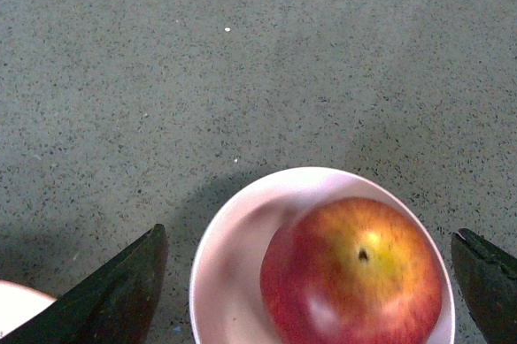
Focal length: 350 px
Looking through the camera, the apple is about 12.4 cm away.
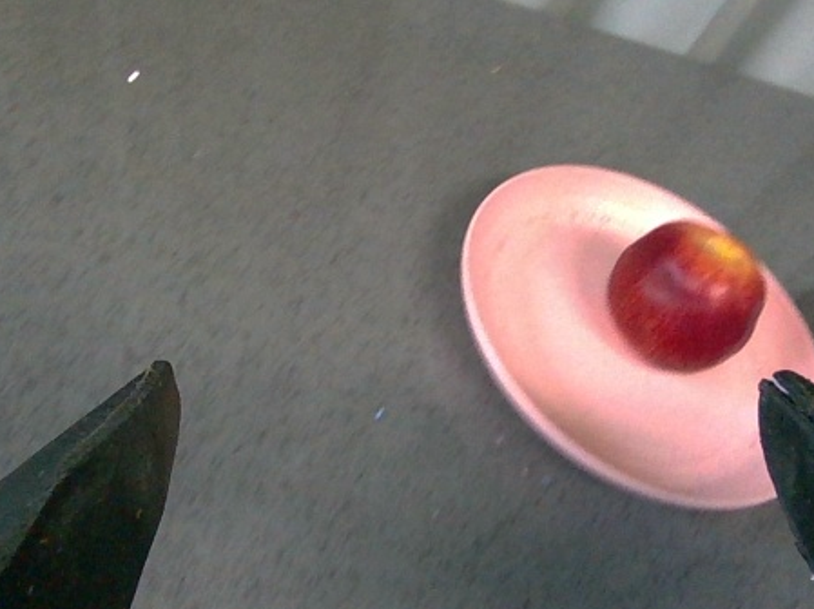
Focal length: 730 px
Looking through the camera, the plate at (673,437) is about 37.9 cm away.
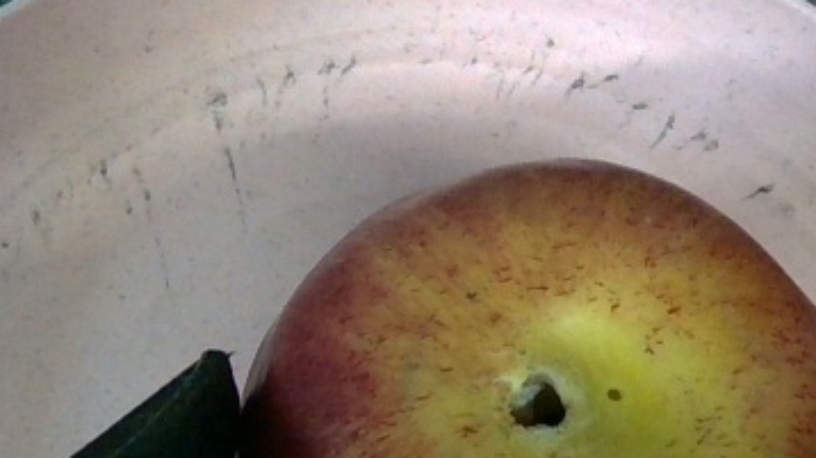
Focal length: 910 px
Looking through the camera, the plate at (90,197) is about 16.3 cm away.
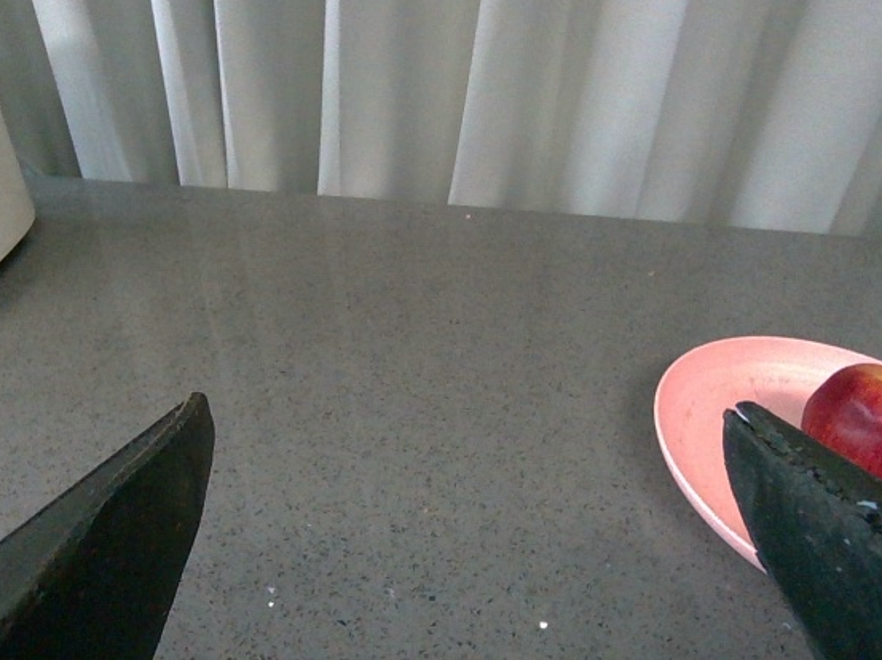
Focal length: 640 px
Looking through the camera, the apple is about 35.7 cm away.
